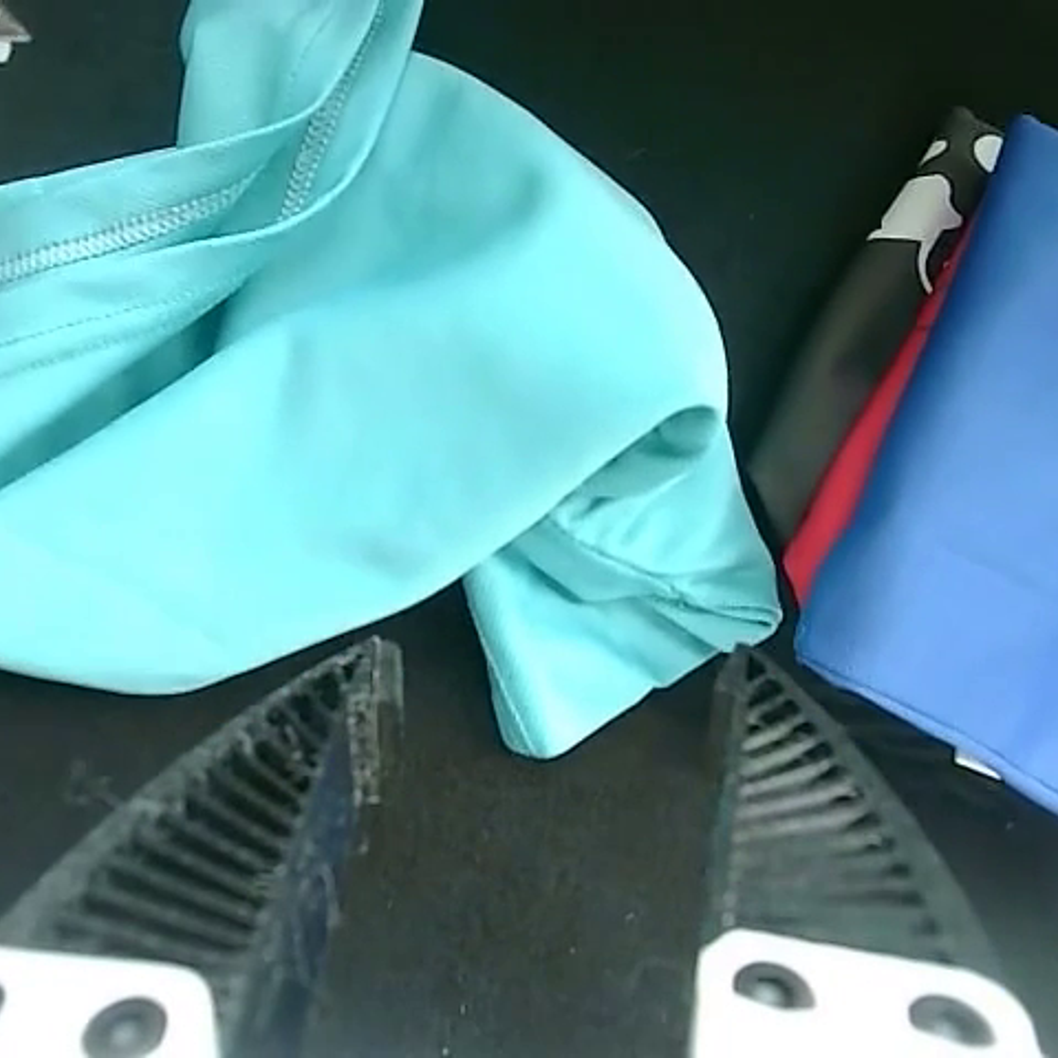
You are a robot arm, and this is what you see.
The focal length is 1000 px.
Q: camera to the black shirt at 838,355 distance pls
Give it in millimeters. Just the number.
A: 283
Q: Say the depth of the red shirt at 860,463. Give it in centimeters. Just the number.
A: 26.6
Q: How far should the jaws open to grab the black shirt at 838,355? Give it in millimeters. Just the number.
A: 23
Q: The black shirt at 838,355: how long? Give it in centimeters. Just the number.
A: 12.9
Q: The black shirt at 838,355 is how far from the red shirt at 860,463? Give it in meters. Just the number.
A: 0.036
